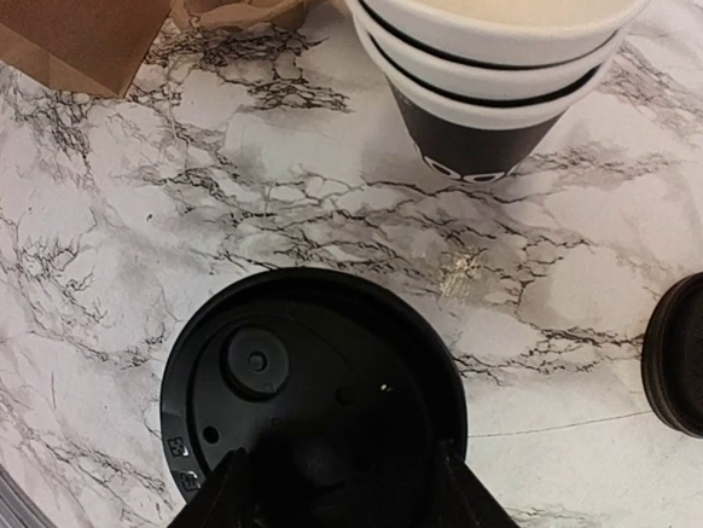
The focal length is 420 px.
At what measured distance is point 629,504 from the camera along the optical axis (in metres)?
0.17

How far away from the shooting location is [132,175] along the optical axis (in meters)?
0.26

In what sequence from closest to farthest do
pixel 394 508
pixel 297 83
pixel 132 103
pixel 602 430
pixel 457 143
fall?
pixel 394 508
pixel 457 143
pixel 602 430
pixel 297 83
pixel 132 103

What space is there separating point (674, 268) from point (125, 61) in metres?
0.39

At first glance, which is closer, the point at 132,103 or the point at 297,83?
the point at 297,83

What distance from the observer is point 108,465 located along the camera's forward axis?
0.770 feet

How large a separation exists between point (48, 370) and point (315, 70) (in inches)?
11.49

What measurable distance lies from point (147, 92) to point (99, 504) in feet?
1.01

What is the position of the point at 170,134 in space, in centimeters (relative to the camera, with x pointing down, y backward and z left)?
(-8.7, -25.4, 12.1)

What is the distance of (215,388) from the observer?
0.10 m

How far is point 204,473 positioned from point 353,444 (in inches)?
1.67

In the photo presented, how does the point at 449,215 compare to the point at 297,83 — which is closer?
the point at 449,215

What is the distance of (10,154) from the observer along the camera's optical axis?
0.30 meters

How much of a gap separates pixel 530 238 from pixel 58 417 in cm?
34.4

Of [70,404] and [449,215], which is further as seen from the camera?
[70,404]

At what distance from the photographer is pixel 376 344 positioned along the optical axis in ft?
0.31

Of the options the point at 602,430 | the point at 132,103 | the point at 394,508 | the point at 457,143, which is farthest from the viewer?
the point at 132,103

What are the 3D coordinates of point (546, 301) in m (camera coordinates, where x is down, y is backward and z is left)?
(0.019, -0.197, -0.099)

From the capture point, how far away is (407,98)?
0.419 ft

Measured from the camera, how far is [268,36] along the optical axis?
0.817 ft

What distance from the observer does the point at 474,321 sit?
0.665 feet

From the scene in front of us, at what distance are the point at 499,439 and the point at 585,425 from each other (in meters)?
0.05

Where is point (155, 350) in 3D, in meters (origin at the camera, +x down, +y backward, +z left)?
(0.055, -0.236, 0.122)
